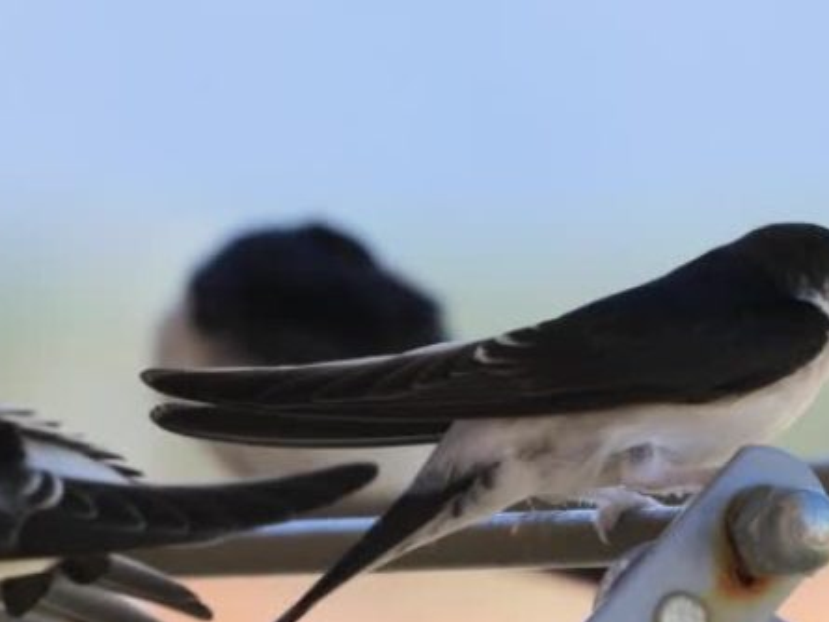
For this image, determine the depth of the metal bar near (442, 554).
[A] 32.0 inches
[B] 20.9 inches
[B]
Is distance camera to the bird near (572, 390) smaller than 9.1 inches?
[A] No
[B] Yes
[A]
What's the range from the camera to the point at (192, 399)?
[A] 39.9 inches
[B] 17.5 inches
[C] 26.4 inches
[B]
What's the camera's distance to the point at (462, 358)?
[A] 9.6 inches
[B] 18.1 inches
[B]
Please report the distance between the lens and the point at (246, 494).
[A] 15.7 inches
[B] 8.5 inches
[C] 4.6 inches
[A]
How far does the camera sit from the point at (695, 455)?
[A] 8.7 inches
[B] 4.1 inches
[C] 18.7 inches
[D] 1.9 inches
[C]
